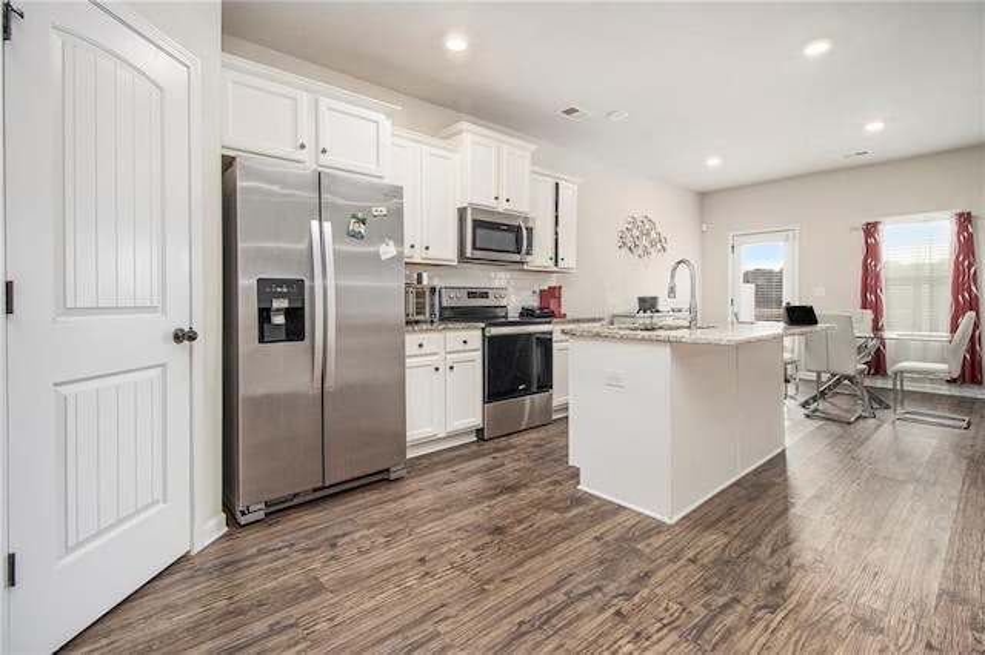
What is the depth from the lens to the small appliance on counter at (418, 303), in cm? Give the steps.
Edges: (420, 284), (420, 323)
Physical span across the line of sight ≈ 29.8 cm
Span in the image = 323 − 284 = 39 px
Focal length ≈ 490 px
Distance from the camera = focal length × physical span ÷ span in the image = 490 × 29.8 ÷ 39 = 374.4 cm
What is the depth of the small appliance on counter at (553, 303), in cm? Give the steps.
Edges: (556, 285), (556, 318)
Physical span across the line of sight ≈ 33.7 cm
Span in the image = 318 − 285 = 33 px
Distance from the camera = focal length × physical span ÷ span in the image = 490 × 33.7 ÷ 33 = 500.4 cm
